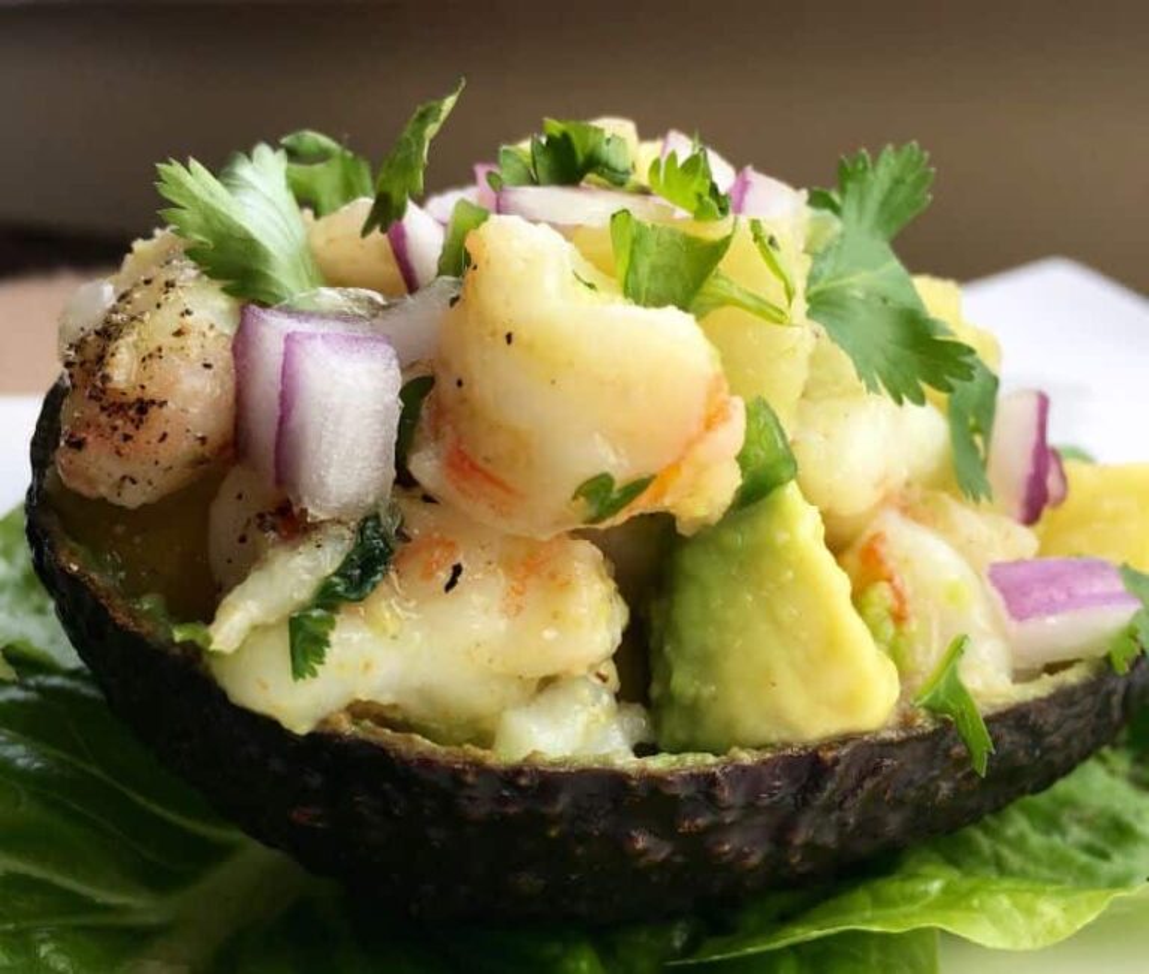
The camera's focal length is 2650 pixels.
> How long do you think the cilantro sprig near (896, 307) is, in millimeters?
37 millimeters
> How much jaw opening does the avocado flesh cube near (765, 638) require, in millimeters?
22 millimeters
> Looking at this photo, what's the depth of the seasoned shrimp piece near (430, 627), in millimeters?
235 millimeters
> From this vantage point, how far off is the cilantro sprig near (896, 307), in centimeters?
26.8 centimeters
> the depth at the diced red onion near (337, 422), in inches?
9.3 inches
